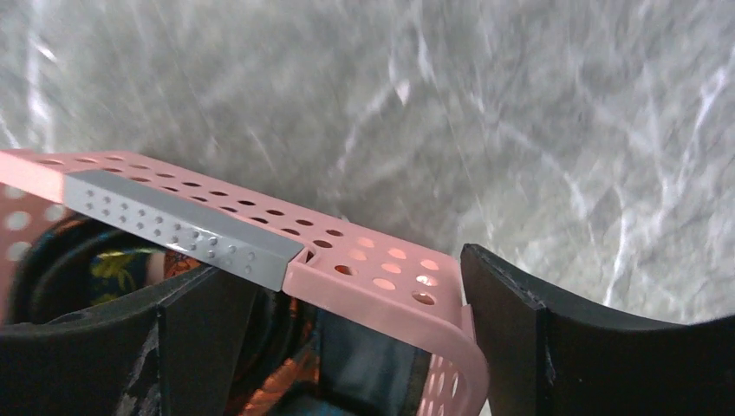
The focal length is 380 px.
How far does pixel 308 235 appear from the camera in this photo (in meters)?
0.139

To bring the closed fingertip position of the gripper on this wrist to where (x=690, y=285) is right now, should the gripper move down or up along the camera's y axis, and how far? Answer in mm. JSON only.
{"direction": "down", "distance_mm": 22}

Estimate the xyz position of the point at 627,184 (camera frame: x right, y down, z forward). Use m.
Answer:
(0.124, -0.011, 0.182)

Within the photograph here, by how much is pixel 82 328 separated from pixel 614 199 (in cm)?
20.9

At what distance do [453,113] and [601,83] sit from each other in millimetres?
69

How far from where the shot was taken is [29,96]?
0.210m

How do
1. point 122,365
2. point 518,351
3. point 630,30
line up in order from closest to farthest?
1. point 122,365
2. point 518,351
3. point 630,30

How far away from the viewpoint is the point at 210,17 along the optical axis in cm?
18.7

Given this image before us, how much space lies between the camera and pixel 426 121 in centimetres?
18.7

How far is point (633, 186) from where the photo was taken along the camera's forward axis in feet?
0.597

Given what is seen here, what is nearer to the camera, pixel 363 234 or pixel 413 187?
pixel 363 234

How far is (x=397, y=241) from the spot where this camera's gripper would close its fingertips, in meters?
0.034

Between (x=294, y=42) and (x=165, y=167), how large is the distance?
8.7 centimetres

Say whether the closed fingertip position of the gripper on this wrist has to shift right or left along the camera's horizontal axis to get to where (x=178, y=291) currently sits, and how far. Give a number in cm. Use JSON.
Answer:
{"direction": "left", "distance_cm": 4.3}

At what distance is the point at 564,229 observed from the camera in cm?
19.1

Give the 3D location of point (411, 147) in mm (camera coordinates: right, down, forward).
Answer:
(19, -30, 191)

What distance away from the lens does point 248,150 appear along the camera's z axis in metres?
0.201

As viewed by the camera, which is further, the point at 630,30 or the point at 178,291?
the point at 630,30

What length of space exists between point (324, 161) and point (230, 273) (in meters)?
0.097

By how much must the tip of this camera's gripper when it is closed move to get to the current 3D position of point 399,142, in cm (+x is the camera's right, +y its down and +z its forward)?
(1.8, -5.1, 4.1)

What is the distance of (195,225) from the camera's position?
0.364 feet

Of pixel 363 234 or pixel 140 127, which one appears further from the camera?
pixel 140 127

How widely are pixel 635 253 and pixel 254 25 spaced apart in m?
0.224

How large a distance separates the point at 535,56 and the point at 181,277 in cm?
17.1

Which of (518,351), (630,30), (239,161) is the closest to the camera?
(518,351)

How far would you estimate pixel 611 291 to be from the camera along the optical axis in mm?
196

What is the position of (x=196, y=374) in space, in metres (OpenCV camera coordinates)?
(-0.046, 0.044, 0.097)
